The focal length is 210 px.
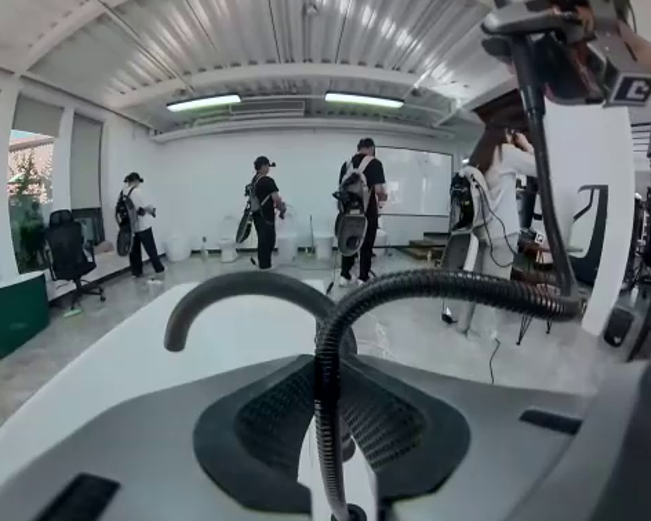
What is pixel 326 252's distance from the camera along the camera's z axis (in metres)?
3.56

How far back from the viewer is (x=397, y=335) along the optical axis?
142.7 centimetres

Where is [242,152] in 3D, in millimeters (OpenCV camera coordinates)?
(-1576, -2045, 3510)

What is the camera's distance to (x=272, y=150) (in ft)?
11.69

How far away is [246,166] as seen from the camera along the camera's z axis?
3579mm

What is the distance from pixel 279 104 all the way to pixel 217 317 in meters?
3.40

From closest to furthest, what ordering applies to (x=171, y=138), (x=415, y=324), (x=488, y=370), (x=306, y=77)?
1. (x=488, y=370)
2. (x=415, y=324)
3. (x=306, y=77)
4. (x=171, y=138)

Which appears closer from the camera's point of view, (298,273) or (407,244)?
(298,273)

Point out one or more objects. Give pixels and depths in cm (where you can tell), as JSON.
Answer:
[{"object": "small dark ring", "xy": [355, 516]}, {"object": "ribbed hose", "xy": [435, 290], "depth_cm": 7.8}]

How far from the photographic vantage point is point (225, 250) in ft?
11.08

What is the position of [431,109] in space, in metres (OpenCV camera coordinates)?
(1.728, -2.470, 2.738)

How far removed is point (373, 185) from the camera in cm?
198.2

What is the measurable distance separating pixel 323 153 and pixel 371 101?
4.528 ft

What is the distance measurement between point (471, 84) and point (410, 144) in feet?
5.55

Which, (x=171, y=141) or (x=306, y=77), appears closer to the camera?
(x=306, y=77)

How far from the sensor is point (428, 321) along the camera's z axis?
1571 mm

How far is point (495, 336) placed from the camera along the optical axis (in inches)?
49.34

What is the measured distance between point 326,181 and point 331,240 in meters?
1.19
